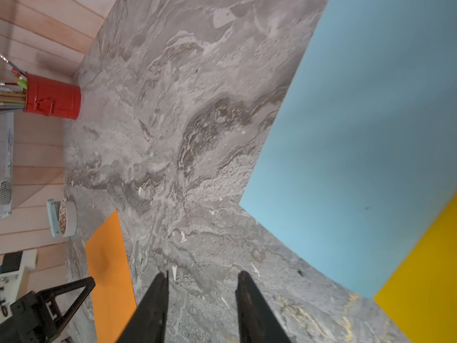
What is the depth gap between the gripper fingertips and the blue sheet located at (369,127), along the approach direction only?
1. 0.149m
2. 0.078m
2.
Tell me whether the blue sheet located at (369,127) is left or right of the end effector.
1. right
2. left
1.
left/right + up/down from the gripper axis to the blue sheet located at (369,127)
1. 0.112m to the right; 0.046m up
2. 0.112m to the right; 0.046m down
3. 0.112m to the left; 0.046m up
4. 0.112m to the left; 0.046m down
1.
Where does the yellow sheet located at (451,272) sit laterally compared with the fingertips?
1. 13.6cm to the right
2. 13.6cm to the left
1.
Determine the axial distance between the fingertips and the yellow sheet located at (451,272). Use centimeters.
1.8cm
